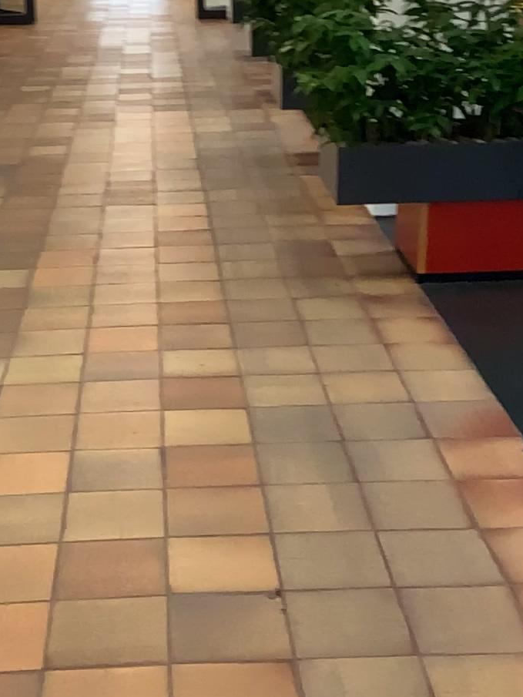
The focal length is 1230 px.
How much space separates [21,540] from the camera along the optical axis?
292 centimetres

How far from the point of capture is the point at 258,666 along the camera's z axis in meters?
2.46

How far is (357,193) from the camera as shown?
4.59 metres

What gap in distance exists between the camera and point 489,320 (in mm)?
4343

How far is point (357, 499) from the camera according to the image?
3110 mm

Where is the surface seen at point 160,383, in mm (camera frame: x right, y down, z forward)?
(-311, 109, 3779)

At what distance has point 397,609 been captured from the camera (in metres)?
2.66

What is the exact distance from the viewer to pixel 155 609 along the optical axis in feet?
8.69

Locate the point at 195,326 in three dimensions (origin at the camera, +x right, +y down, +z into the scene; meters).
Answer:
(-0.23, -0.08, 4.23)

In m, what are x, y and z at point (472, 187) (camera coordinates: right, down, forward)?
(0.79, -0.60, 4.62)

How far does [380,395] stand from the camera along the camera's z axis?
12.2 ft

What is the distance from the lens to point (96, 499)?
3.10m
